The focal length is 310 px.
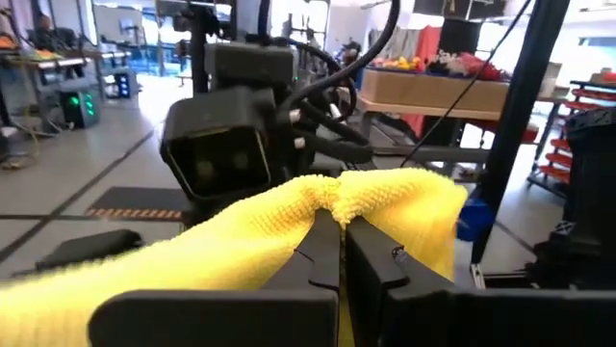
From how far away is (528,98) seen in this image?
487 millimetres

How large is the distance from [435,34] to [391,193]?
3370 millimetres

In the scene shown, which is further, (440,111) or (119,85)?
(119,85)

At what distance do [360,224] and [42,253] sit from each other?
2550mm

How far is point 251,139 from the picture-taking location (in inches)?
6.33

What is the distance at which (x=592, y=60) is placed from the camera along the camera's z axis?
3.668 meters

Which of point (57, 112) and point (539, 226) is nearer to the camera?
point (539, 226)

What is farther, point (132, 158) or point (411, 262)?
point (132, 158)

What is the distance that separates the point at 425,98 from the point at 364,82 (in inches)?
17.86

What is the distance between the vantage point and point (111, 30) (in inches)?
201.80

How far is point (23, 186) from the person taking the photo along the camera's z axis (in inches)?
106.24

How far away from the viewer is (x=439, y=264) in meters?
0.104

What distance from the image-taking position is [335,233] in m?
0.085

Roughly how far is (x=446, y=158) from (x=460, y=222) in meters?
2.137

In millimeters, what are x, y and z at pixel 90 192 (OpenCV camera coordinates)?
(-1907, 136, 2684)

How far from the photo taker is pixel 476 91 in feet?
7.581

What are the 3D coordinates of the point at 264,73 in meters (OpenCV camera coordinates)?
(-0.031, -0.068, 0.207)

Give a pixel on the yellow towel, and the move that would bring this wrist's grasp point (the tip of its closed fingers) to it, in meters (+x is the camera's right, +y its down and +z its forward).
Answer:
(331, 193), offset (-0.003, -0.014, -0.007)
